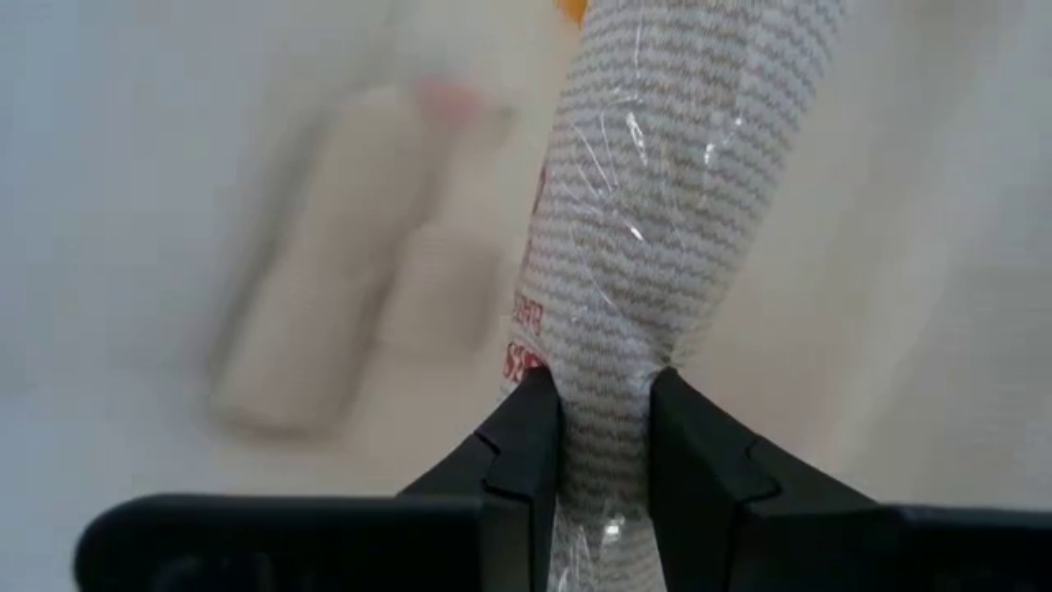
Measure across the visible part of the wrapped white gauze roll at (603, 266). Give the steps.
True size ≈ 3.8 cm
Edges: (529, 243), (717, 302)
Size in the image = √((717 − 529)² + (302 − 243)²) = 197 px
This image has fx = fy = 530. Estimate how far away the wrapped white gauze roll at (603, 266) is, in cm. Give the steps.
Depth = focal length × true size / size in the image = 530 × 3.8 / 197 = 10.2 cm
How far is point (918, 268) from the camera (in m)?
0.252
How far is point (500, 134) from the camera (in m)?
0.276
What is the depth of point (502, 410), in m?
0.084
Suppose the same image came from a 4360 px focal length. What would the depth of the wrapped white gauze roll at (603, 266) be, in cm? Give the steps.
Depth = focal length × true size / size in the image = 4360 × 3.8 / 197 = 84.1 cm
